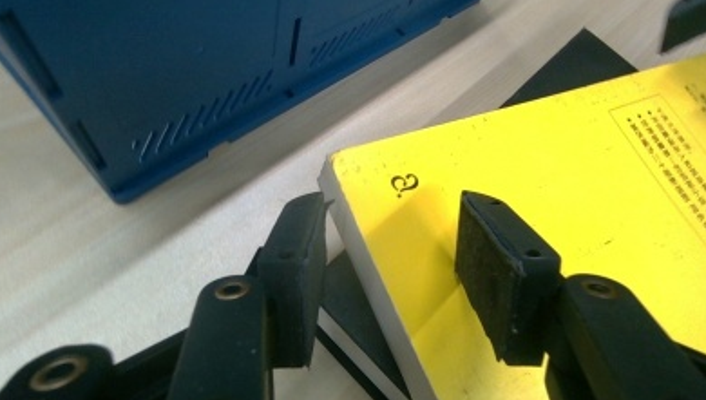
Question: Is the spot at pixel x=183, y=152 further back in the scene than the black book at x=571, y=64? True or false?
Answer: False

